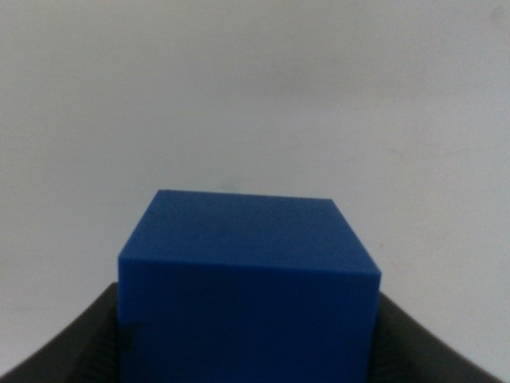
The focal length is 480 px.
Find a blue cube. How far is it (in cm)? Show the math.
Position in the image: (250, 276)
Edges: (119, 286), (378, 286)
Apparent span = 378 − 119 = 259 px
Physical span ≈ 5.3 cm
Depth = focal length × physical span ÷ apparent span = 480 × 5.3 ÷ 259 = 9.8 cm
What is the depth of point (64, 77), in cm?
22.0
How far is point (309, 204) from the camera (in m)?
0.15
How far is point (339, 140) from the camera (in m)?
0.22
